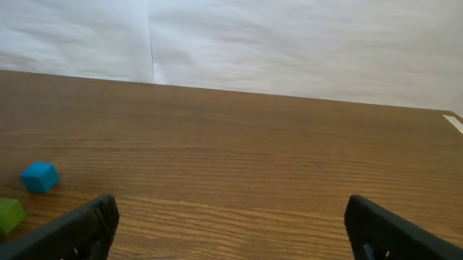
Operator: If this photo were printed as a transparency, would the blue cube at [39, 176] appear on the left or right when viewed face-down?
Robot: right
Operator: Which answer, right or left, is the mistaken side of the gripper where the blue cube at [39, 176] sits in the camera view?
Robot: right
Operator: To make more packing room between the gripper and the small green cube at [11, 210], which direction should the small green cube at [11, 210] be pushed, as seen from the camera, left or right?
Robot: left
Operator: Scanning the photo from its left edge to its right, does the centre come after or before the small green cube at [11, 210]?
Robot: after
